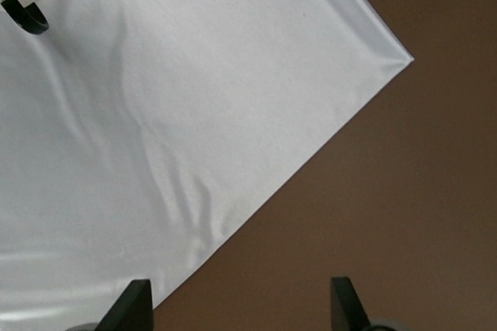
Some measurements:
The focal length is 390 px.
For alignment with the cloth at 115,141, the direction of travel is left.
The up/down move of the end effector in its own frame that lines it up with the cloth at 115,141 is 29 millimetres up.
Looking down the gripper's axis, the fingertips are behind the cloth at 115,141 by 353 millimetres.
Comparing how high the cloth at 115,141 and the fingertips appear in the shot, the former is higher.
